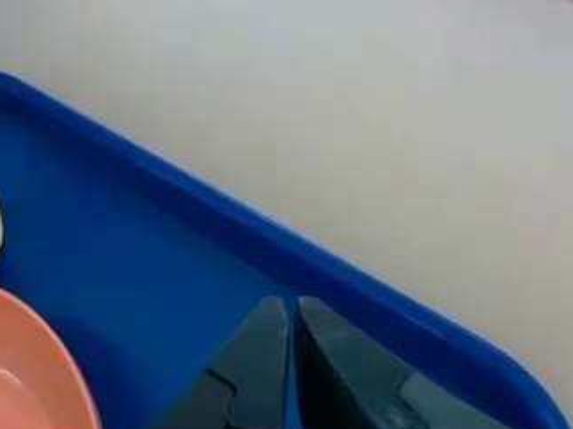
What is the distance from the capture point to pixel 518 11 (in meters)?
0.322

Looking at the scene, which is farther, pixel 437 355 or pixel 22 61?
pixel 22 61

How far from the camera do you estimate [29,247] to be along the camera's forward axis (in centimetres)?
33.3

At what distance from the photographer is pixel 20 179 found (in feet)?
1.157

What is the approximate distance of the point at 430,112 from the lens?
31.2 centimetres

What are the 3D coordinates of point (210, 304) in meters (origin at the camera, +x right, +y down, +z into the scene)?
(-0.040, 0.047, 0.298)

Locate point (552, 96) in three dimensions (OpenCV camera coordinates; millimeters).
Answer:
(134, -59, 302)

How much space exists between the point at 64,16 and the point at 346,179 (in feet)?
0.784

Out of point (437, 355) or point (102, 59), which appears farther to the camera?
point (102, 59)

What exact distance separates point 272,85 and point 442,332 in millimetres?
171

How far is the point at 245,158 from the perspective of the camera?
326 mm

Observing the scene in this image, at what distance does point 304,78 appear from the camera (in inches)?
13.24

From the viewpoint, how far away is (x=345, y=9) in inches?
13.66

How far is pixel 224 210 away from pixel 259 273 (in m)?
0.038

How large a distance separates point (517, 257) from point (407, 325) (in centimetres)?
6.5

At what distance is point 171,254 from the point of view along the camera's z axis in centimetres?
31.3

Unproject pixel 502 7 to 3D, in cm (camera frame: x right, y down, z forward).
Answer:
(11.7, -11.2, 32.5)

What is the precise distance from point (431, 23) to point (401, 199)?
106 millimetres

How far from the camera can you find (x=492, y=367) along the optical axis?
0.241 meters

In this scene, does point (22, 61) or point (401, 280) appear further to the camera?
point (22, 61)

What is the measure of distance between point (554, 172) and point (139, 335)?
0.224 m
